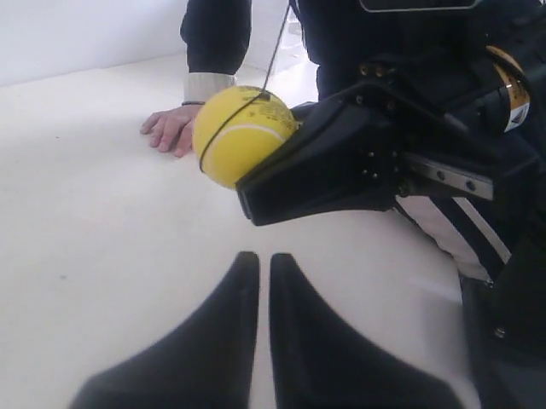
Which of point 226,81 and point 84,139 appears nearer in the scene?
point 84,139

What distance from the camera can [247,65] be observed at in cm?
116.5

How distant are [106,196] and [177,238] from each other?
10.2cm

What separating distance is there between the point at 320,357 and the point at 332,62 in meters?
0.655

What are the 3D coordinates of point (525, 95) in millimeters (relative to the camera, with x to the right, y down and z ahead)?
(122, -43, 204)

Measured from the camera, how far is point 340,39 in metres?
0.634

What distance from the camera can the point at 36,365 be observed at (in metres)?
0.278

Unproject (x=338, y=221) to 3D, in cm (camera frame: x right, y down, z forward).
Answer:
(8.4, 4.5, 52.7)

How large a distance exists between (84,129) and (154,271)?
0.308 metres

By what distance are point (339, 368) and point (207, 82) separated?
2.143 feet

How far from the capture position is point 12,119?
571 mm

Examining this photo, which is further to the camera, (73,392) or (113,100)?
(113,100)

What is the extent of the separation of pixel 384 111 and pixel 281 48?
3.254ft

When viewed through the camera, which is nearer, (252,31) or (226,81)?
(226,81)

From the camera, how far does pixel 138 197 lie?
1.557 ft

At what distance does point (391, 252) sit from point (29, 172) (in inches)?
16.51

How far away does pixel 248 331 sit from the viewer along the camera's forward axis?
76 millimetres

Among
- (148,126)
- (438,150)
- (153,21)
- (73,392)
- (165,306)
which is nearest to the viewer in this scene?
(438,150)

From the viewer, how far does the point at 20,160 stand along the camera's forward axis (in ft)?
1.603

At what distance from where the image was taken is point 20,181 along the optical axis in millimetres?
452

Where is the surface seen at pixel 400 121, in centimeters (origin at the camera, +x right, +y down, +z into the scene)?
(6.0, -3.0, 19.7)

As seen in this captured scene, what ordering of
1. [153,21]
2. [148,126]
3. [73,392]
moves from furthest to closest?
[153,21], [148,126], [73,392]

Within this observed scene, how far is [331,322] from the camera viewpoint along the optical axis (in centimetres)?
8.0
